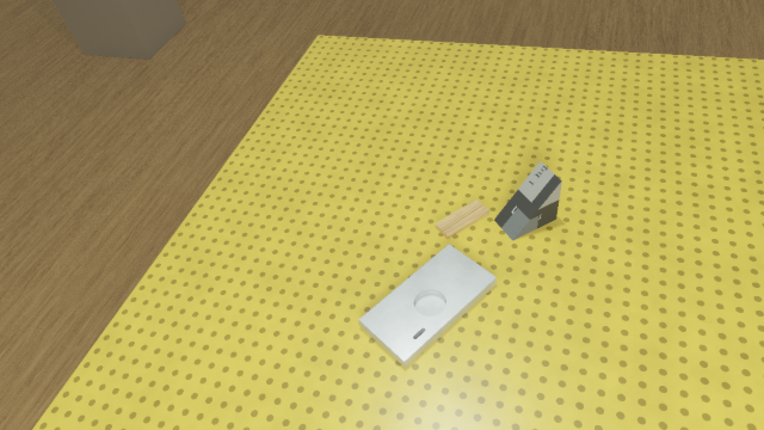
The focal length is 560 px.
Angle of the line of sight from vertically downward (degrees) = 43
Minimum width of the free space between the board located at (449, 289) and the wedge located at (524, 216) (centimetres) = 7
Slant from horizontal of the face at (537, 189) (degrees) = 46
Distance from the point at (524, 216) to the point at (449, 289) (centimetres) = 16
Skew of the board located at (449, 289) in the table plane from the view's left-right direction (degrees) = 42
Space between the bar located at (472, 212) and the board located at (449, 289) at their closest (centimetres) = 2
